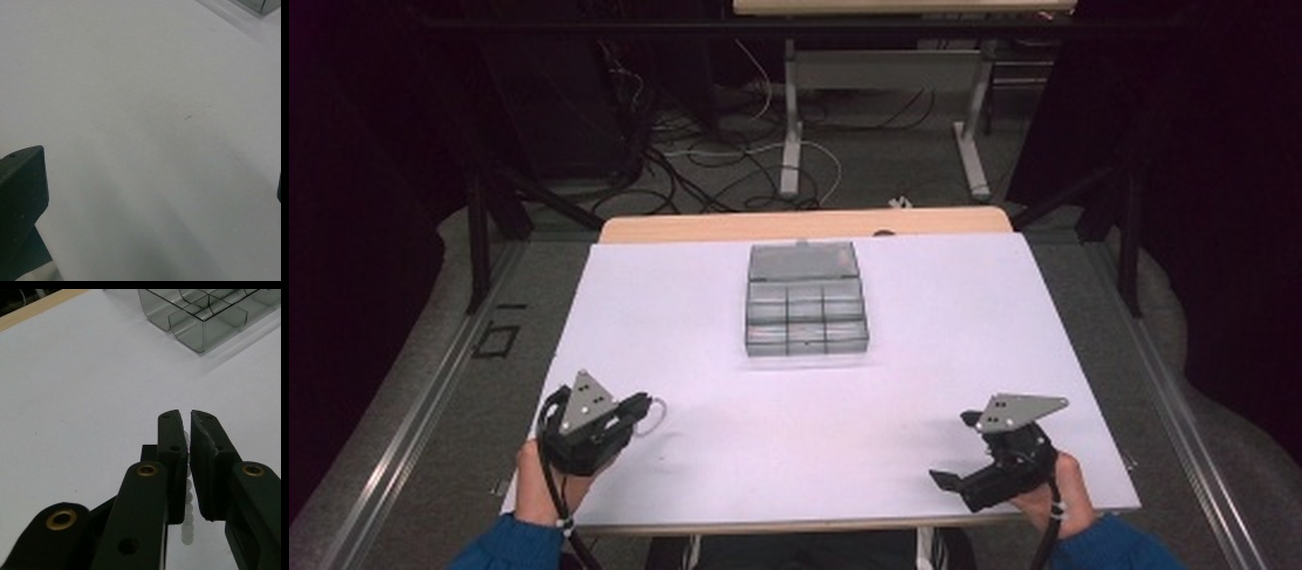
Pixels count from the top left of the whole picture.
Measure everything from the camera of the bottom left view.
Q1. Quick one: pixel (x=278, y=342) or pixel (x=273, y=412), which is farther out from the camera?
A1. Pixel (x=278, y=342)

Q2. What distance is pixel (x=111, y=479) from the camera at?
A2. 0.212 metres

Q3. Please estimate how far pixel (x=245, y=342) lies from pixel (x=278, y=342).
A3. 0.034 metres

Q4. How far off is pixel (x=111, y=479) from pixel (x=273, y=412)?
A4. 0.150 metres

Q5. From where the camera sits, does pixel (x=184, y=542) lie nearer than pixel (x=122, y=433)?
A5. Yep

